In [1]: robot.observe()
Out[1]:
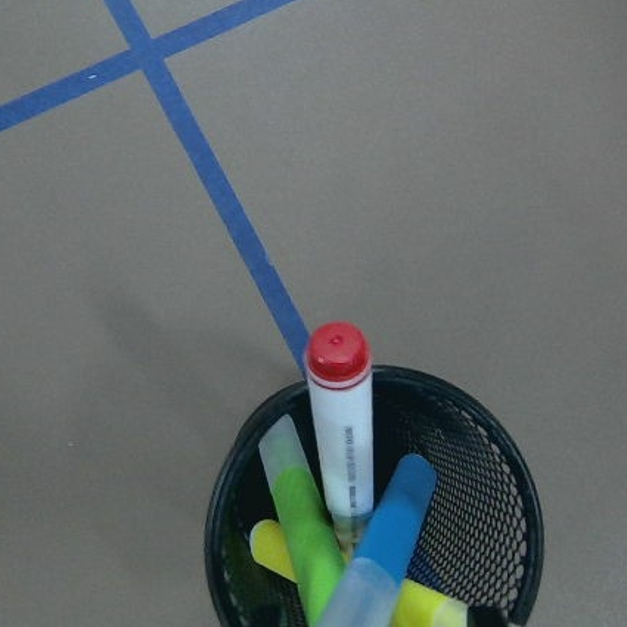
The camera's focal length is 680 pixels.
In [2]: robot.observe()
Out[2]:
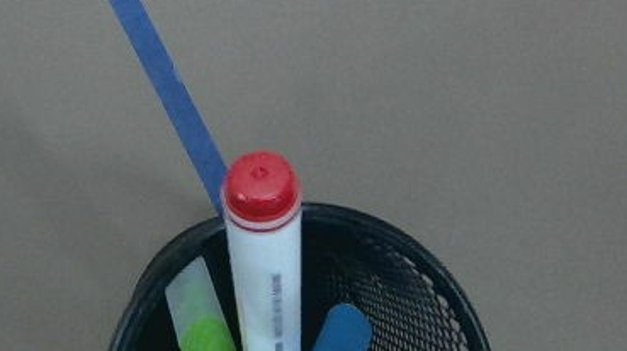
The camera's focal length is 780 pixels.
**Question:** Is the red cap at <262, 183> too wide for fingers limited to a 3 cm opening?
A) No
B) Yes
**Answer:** A) No

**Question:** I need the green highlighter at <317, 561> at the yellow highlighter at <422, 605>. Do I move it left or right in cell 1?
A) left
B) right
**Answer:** B) right

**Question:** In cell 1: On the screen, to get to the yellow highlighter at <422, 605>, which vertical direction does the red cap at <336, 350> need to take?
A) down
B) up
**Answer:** A) down

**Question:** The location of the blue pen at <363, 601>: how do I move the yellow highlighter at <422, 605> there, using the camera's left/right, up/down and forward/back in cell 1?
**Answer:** left by 1.7 cm, up by 1.0 cm, back by 1.8 cm

